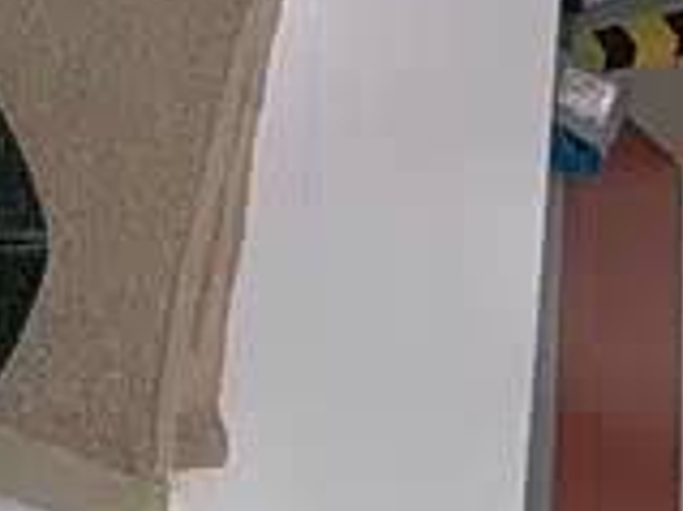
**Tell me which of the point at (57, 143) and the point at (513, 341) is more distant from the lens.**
the point at (513, 341)

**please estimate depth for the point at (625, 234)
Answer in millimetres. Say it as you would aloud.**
two thousand six hundred seventy-three millimetres

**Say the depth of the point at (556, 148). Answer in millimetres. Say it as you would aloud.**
two thousand two hundred ninety-one millimetres

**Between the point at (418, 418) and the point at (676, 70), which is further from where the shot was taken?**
the point at (676, 70)

